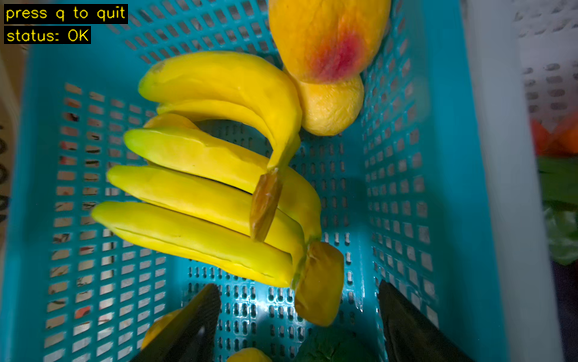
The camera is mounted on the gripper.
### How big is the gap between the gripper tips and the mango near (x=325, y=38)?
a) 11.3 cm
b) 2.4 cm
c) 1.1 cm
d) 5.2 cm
a

